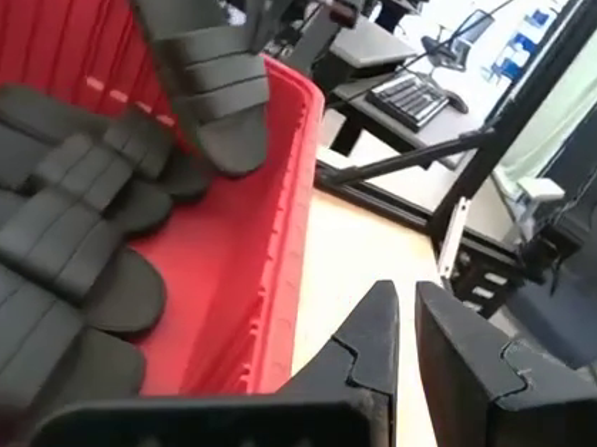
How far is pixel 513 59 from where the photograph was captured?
4.768 m

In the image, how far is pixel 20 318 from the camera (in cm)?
36.6

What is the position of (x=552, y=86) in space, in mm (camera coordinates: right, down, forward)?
(411, -224, 694)

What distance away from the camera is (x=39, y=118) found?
58.1cm

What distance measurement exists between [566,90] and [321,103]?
377.0 cm

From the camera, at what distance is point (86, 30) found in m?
0.609

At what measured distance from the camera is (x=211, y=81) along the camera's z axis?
18.37 inches

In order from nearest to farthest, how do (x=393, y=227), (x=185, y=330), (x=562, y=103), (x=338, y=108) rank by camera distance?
(x=185, y=330) → (x=393, y=227) → (x=338, y=108) → (x=562, y=103)

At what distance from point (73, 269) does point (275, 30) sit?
301mm

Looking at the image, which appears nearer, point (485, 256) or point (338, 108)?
point (485, 256)

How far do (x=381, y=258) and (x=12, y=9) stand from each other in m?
0.596

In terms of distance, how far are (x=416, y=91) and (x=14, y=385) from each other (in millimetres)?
1247

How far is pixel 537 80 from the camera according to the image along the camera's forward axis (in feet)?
2.285

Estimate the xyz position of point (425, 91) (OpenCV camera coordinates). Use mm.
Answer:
(395, -412, 1391)

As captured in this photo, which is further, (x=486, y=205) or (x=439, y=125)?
(x=486, y=205)

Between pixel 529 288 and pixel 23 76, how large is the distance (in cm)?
160.3

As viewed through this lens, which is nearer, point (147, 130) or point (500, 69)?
point (147, 130)

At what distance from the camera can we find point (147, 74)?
24.99 inches

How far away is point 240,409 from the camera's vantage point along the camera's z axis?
0.037m

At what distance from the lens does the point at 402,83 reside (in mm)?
1344

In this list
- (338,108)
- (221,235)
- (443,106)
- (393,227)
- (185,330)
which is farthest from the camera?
(443,106)

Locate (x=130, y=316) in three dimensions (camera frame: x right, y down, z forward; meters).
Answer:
(-0.150, 0.084, 0.444)

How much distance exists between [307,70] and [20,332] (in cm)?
56.7
